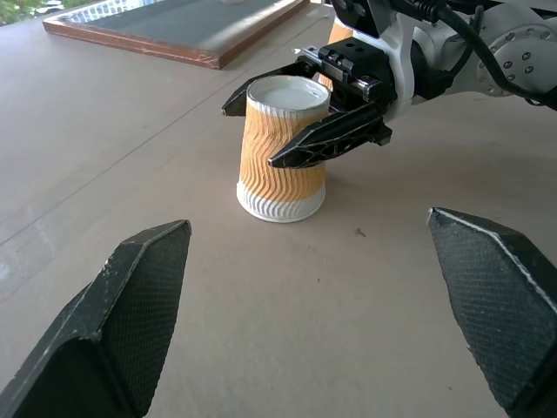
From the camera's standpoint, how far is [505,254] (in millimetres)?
69

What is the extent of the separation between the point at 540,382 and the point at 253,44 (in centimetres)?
56.4

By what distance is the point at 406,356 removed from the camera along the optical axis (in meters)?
0.188

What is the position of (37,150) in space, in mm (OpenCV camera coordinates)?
(-226, -57, 318)

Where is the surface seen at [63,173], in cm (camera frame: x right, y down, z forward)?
(-18.6, -3.2, 29.4)

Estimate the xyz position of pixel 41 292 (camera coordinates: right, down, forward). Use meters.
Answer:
(-0.147, 0.050, 0.210)

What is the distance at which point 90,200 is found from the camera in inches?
10.65

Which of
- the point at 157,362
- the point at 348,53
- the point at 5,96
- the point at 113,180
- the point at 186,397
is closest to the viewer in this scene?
the point at 157,362

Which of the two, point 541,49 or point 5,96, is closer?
point 541,49

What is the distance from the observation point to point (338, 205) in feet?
0.903

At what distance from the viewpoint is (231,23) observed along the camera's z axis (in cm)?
56.2

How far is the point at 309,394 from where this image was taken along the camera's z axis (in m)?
0.172

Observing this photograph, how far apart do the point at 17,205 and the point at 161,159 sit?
0.382ft

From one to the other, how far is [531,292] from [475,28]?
0.834ft

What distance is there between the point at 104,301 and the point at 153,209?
214mm

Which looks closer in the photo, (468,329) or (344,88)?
(468,329)

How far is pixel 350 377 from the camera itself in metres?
0.179

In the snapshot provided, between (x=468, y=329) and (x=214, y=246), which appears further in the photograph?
(x=214, y=246)

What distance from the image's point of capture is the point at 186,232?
0.102 metres

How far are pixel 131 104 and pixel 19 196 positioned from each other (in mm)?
165

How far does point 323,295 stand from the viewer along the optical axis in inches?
8.46

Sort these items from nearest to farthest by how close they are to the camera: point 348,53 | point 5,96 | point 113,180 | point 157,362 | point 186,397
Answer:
point 157,362
point 186,397
point 348,53
point 113,180
point 5,96

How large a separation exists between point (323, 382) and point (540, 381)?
0.131 m
